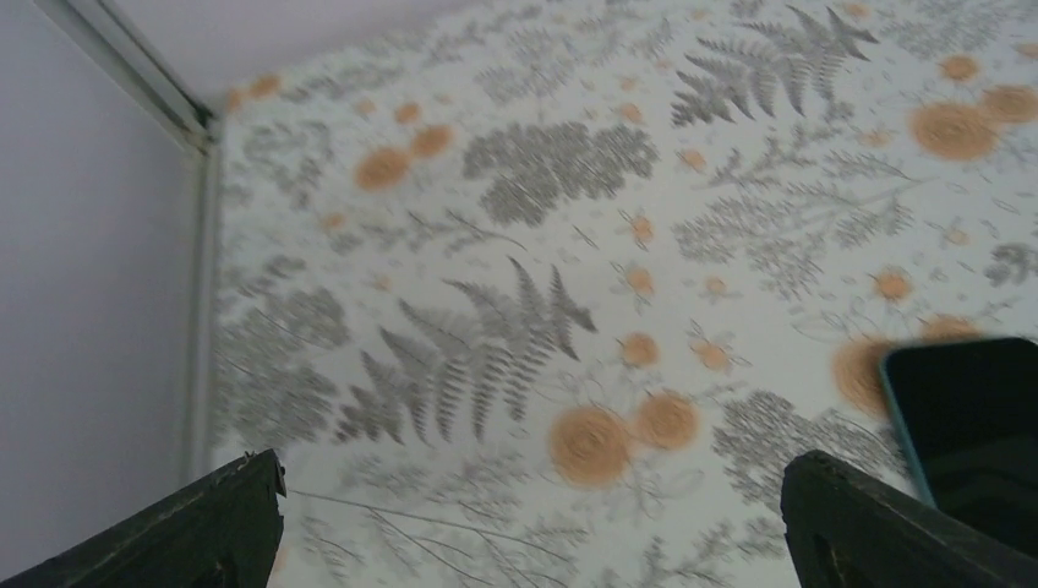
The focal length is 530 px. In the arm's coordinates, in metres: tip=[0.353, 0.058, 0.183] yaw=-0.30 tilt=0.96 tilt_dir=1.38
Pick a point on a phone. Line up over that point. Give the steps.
Phone: at (960, 386)
Where the gripper would land: (591, 550)
Offset right in the picture ≈ 0.176 m
Offset up in the picture ≈ 0.065 m
Picture right, in the arm's axes = (cos(yaw), sin(yaw)) = (cos(-0.30), sin(-0.30)) = (0.955, -0.296)
Picture up, in the arm's axes = (-sin(yaw), cos(yaw)) = (0.296, 0.955)
Move = offset right × picture right + offset up × picture up = 0.176 × (0.955, -0.296) + 0.065 × (0.296, 0.955) = (0.187, 0.010) m
New position = tip + move = (0.353, 0.058) + (0.187, 0.010) = (0.540, 0.068) m
Length of the move = √(0.187² + 0.010²) = 0.187 m
Already lined up (within 0.02 m)? 0.187 ≥ 0.02, so no
